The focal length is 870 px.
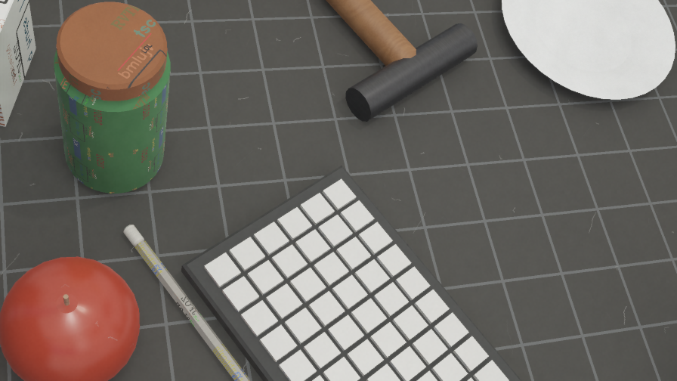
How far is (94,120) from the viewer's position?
47.7 cm

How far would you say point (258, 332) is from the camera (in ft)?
1.706

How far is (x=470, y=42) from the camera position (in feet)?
2.133

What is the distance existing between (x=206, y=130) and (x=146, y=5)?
11.2 cm

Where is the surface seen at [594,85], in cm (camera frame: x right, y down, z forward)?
(19.8, -8.2, 67.3)

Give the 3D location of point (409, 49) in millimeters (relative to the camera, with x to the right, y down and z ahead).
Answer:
(52, -102, 633)

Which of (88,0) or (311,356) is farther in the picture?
(88,0)

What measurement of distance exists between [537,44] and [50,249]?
0.395 meters

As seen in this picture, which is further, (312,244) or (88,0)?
(88,0)

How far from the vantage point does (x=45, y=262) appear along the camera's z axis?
475mm

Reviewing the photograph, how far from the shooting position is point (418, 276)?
560 millimetres

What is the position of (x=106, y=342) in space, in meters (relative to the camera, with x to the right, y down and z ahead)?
(-0.122, 0.080, 0.456)

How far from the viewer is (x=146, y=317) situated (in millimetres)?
527

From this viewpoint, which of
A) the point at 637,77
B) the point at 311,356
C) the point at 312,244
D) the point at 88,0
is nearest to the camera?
the point at 311,356

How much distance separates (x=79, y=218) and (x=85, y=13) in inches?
5.48

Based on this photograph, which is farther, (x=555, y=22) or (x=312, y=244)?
(x=555, y=22)

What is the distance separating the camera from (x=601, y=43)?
0.705m

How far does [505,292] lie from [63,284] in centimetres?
29.0

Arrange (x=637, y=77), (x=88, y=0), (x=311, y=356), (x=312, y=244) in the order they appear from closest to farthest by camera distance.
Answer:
(x=311, y=356) → (x=312, y=244) → (x=88, y=0) → (x=637, y=77)

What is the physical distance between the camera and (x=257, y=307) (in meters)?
0.527

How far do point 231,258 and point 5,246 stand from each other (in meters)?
0.137

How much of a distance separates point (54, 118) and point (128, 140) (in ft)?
0.339

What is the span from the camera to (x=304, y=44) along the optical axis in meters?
0.647
